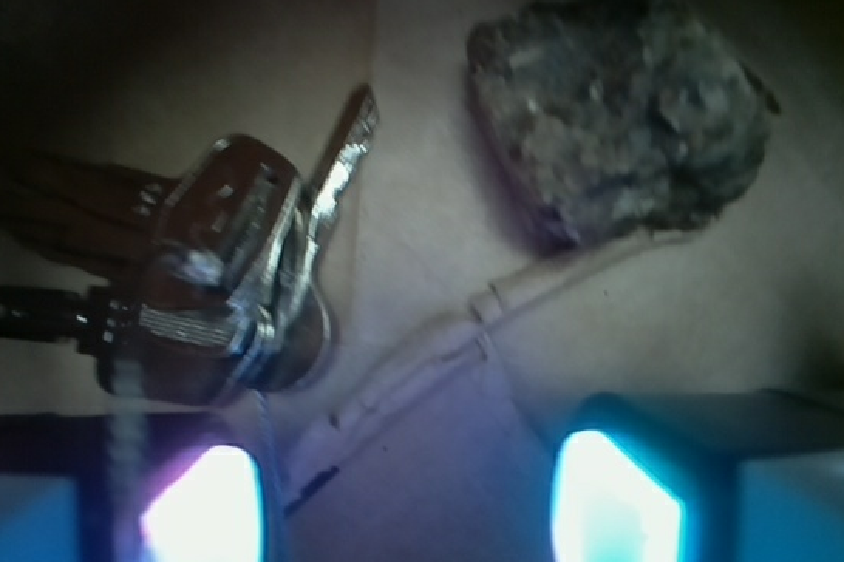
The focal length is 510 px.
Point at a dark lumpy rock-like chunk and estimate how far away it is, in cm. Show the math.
Pixel: (623, 115)
Endpoints: (503, 159), (741, 64)
Apparent size = √((741 - 503)² + (159 - 64)²) = 256 px
True size ≈ 2.6 cm
Distance = focal length × true size / apparent size = 510 × 2.6 / 256 = 5.2 cm
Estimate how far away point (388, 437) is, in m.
0.083
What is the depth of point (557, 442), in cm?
8.1
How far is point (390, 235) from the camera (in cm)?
8.3
